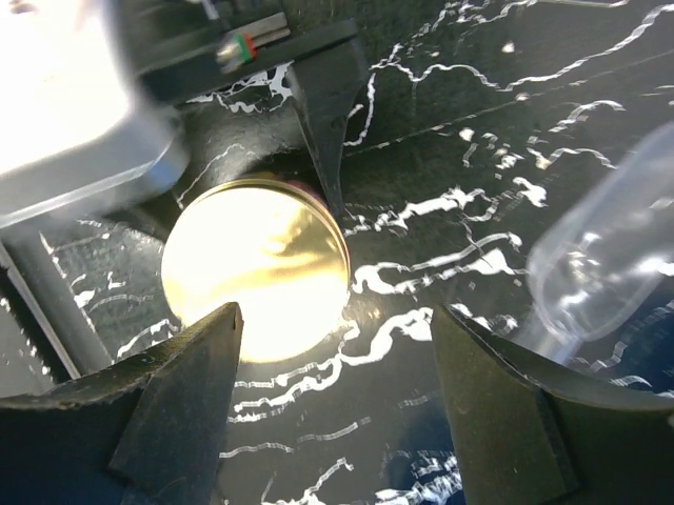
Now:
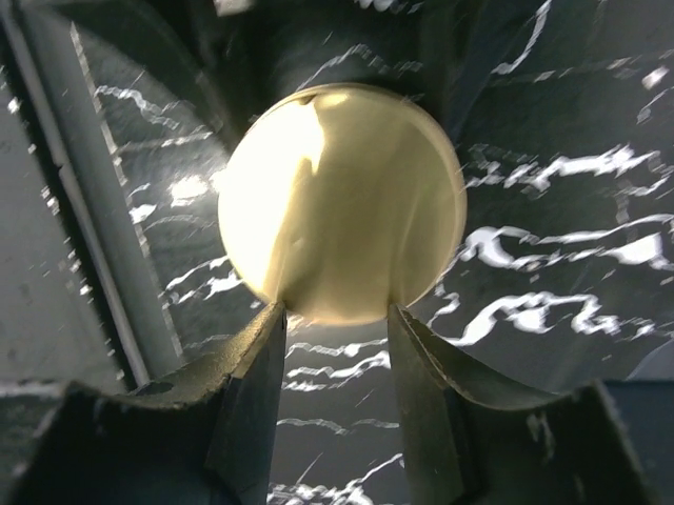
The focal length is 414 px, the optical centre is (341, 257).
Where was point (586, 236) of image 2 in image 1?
[447, 258]
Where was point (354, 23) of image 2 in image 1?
[228, 127]
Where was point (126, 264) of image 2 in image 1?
[79, 341]
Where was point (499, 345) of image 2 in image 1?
[403, 355]
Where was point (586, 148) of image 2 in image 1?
[429, 192]
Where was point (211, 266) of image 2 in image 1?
[152, 332]
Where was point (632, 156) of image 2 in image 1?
[466, 193]
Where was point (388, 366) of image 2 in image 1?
[316, 389]
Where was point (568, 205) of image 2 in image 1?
[427, 237]
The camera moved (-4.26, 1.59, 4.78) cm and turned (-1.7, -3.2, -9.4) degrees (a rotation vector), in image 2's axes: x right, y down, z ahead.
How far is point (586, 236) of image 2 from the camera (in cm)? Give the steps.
Match in image 1: (447, 258)
Lens distortion: small
Corrected for the turn = (447, 258) rotated by (1.7, 3.2, 9.4) degrees = (471, 265)
Disparity in x = 471 - 586 = -115 px
Pixels from centre = 471 - 341 = 130 px
Depth = (focal length * move right - pixels from centre * move ahead) / disparity = (414 * (-4.26) - 130 * 4.78) / (-115) = (-1763.64 - 621.4) / (-115) = -2385.04 / (-115) = 20.7 cm
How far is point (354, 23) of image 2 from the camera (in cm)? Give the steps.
Match in image 1: (228, 127)
Lens distortion: small
Corrected for the turn = (228, 127) rotated by (1.7, 3.2, 9.4) degrees = (275, 100)
Disparity in x = 275 - 354 = -79 px
Pixels from centre = 275 - 341 = -66 px
Depth = (focal length * move right - pixels from centre * move ahead) / disparity = (414 * (-4.26) - (-66) * 4.78) / (-79) = (-1763.64 - (-315.48)) / (-79) = -1448.16 / (-79) = 18.3 cm
